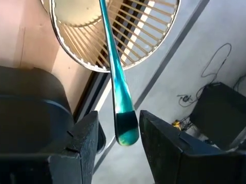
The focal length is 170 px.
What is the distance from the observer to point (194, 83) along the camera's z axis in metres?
1.754

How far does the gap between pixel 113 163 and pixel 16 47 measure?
2.118 meters

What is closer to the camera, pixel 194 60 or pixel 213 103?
pixel 194 60

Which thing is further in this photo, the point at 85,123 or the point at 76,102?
the point at 76,102

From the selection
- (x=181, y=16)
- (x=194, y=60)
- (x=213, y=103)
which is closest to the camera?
(x=181, y=16)

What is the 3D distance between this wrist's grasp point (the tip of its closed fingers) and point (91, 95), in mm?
129

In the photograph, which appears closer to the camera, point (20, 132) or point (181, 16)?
point (20, 132)

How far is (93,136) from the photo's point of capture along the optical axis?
7.8 cm

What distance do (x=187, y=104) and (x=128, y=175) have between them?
4.521ft

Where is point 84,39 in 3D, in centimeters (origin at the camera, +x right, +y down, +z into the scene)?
(-4.6, -6.2, 19.0)

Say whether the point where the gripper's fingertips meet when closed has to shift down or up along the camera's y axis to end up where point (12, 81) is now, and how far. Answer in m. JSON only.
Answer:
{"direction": "up", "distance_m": 0.029}

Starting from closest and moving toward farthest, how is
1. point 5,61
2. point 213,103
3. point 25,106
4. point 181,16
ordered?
point 25,106, point 5,61, point 181,16, point 213,103

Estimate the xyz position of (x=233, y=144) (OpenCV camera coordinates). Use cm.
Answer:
(113.3, 54.6, 181.5)

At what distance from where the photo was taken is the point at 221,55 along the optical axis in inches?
65.75

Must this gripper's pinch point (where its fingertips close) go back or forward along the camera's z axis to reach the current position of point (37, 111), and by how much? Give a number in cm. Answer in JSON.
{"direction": "forward", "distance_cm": 2.8}

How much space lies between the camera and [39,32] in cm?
16.4

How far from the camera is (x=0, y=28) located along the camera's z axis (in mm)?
145

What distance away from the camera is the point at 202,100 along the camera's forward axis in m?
1.925

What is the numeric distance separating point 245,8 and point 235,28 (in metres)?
0.156

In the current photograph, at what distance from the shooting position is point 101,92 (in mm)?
231

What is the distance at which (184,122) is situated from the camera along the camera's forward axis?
2206mm

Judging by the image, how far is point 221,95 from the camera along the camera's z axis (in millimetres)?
1774

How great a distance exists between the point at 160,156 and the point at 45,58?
164 mm

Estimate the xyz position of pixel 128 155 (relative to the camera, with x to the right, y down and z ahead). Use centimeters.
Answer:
(6.7, 79.7, 209.5)

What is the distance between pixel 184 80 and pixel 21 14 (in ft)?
5.433

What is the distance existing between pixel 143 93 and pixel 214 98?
81.3 cm

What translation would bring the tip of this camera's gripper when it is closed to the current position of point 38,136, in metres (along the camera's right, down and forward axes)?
(-0.063, 0.016, 0.009)
